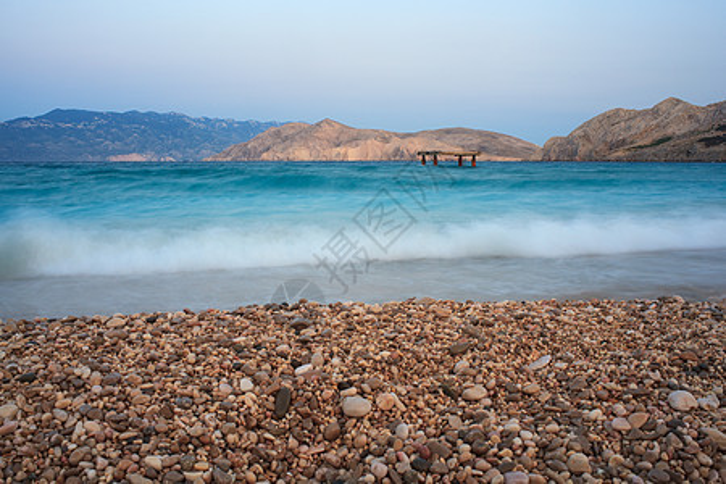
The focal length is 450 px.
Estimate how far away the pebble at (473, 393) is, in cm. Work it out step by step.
Opposite edges: (462, 398), (486, 389)
Real size ≈ 12.7 cm
Size in the image = √((486 - 462)² + (398 - 389)²) = 26 px
Distance from the camera = focal length · real size / size in the image = 450 · 12.7 / 26 = 219.8 cm
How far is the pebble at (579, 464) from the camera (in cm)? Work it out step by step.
Opposite edges: (566, 463), (589, 463)
Real size ≈ 9.3 cm
Size in the image = 589 - 566 = 23 px
Distance from the camera = focal length · real size / size in the image = 450 · 9.3 / 23 = 182.0 cm
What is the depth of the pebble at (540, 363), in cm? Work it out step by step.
Opposite edges: (528, 370), (550, 356)
Real size ≈ 15.3 cm
Size in the image = √((550 - 528)² + (370 - 356)²) = 26 px
Distance from the camera = focal length · real size / size in the image = 450 · 15.3 / 26 = 264.8 cm
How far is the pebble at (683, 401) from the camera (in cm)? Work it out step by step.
Opposite edges: (667, 401), (697, 401)
Real size ≈ 14.3 cm
Size in the image = 697 - 667 = 30 px
Distance from the camera = focal length · real size / size in the image = 450 · 14.3 / 30 = 214.5 cm
